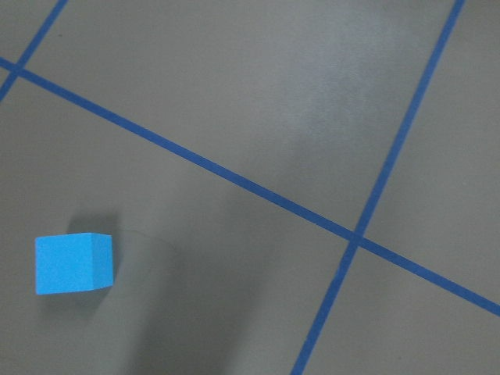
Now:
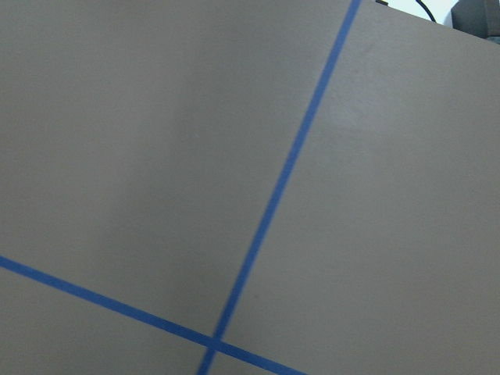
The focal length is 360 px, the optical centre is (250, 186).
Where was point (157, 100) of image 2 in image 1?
out of view
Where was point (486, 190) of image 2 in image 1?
out of view
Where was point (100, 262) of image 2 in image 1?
out of view
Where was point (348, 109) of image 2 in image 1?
out of view
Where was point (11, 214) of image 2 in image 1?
out of view
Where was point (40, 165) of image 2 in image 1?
out of view
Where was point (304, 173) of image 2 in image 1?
out of view
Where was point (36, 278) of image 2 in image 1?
out of view
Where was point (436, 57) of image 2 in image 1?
out of view
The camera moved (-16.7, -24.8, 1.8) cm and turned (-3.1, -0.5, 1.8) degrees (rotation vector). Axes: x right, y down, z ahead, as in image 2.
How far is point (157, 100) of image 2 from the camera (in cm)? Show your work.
Same point in image 1: out of view, so can't triangulate
Depth ≈ 37.7 cm
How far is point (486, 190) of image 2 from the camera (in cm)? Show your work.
Same point in image 1: out of view, so can't triangulate
Depth ≈ 37.6 cm
